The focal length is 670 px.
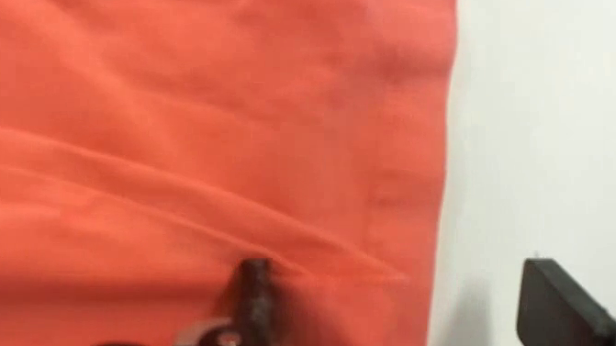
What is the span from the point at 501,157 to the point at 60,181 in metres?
0.114

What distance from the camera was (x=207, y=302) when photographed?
6.21 inches

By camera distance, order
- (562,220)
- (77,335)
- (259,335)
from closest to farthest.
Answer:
1. (259,335)
2. (77,335)
3. (562,220)

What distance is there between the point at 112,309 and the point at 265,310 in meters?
0.041

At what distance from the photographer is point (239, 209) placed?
6.33 inches

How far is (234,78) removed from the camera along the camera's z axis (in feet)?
0.534

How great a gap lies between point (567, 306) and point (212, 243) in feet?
0.257

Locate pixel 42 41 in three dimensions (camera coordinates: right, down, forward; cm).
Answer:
(-6.1, -3.0, 15.3)

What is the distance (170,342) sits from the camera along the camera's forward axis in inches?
6.16

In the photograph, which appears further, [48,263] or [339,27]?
[339,27]

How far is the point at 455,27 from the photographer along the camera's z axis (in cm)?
17.4

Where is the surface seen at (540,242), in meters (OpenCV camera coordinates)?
(0.064, 0.019, 0.189)

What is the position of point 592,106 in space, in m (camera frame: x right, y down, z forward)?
(0.077, -0.018, 0.191)

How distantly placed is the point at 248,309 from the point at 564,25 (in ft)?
0.383

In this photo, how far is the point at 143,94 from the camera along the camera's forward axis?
15.8 cm

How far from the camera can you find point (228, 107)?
0.163m

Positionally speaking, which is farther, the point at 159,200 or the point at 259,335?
the point at 159,200

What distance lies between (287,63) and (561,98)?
0.077 metres

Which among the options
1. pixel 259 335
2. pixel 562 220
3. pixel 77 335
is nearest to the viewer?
pixel 259 335

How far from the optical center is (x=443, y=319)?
0.184 metres

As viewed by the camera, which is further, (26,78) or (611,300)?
(611,300)

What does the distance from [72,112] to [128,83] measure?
0.048 ft

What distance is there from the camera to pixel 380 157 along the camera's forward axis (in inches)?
6.75
